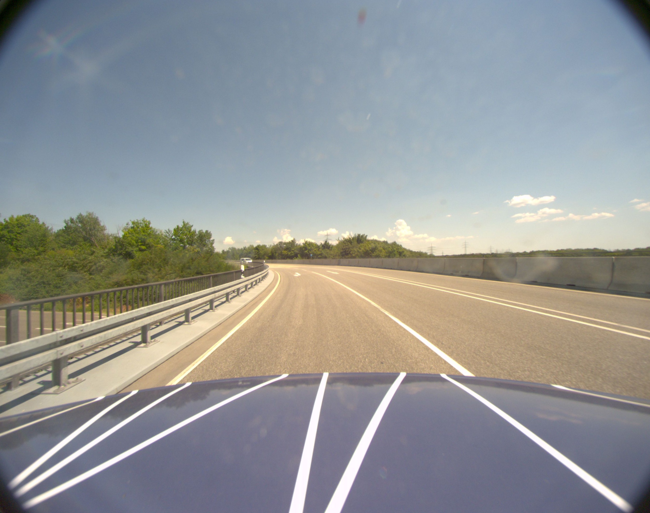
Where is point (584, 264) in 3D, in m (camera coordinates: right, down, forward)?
(9.66, 0.19, 8.56)

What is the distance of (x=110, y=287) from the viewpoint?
3970cm

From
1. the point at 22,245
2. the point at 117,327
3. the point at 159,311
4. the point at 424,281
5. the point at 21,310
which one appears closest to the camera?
the point at 117,327

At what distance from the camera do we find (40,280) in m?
39.3

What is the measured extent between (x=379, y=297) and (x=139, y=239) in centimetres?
5891

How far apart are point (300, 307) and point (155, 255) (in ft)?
158

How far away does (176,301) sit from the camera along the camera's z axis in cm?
572

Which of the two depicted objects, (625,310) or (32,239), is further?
(32,239)

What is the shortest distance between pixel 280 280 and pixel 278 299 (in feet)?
28.7

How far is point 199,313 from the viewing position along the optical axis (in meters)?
6.87

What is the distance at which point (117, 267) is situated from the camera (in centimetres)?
4310

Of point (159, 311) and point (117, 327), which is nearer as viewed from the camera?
point (117, 327)

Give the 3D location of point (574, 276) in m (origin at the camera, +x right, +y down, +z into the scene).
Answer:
(9.60, 0.69, 8.84)

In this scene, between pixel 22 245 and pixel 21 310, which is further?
pixel 22 245

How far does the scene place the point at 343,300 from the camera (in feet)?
29.3

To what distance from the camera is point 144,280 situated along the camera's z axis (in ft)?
135

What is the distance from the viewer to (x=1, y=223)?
51656 mm

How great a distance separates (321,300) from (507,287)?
856 cm

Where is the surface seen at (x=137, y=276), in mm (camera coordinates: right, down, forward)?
(-34080, 3227, 41284)

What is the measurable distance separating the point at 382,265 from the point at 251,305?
20.7 metres

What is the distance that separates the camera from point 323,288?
12.8 metres

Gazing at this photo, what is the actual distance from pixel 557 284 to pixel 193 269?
48930 mm

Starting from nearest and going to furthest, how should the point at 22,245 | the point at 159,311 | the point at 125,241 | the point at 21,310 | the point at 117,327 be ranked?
the point at 117,327, the point at 159,311, the point at 21,310, the point at 125,241, the point at 22,245
